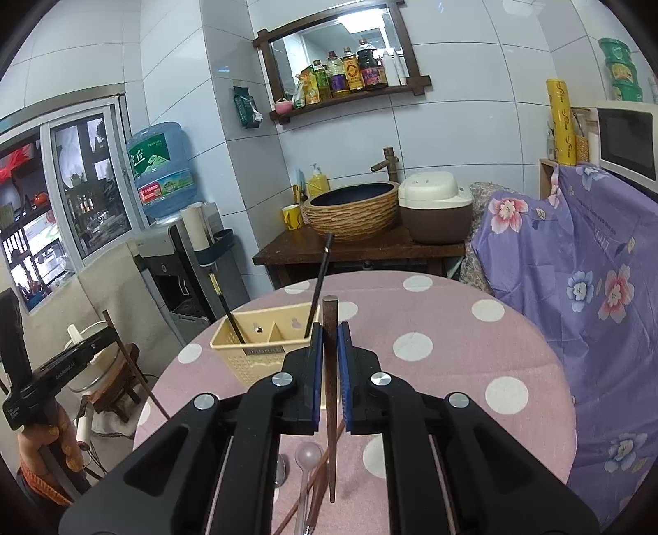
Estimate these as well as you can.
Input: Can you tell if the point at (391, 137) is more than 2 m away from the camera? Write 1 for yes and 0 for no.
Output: 0
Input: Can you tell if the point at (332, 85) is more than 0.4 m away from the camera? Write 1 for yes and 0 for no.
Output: 1
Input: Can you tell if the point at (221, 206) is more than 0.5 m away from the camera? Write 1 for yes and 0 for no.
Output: 1
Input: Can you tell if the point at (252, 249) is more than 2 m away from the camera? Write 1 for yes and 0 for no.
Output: 0
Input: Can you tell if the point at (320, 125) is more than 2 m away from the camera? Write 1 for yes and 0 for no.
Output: 0
